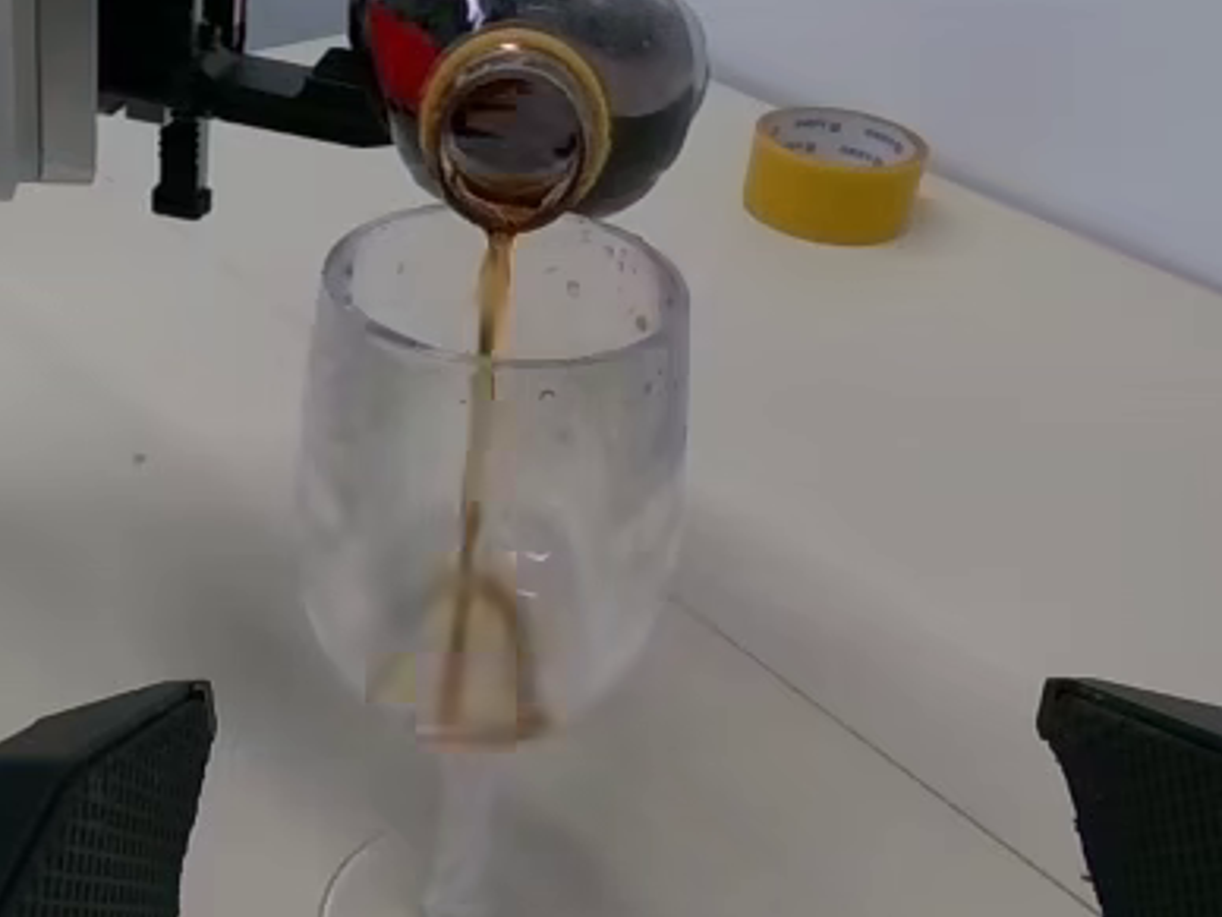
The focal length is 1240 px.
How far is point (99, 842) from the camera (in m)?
0.077
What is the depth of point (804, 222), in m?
0.642
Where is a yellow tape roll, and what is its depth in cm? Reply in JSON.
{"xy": [833, 174], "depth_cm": 62.6}
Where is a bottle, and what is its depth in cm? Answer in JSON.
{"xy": [533, 42], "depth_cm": 17.9}
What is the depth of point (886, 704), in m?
0.381
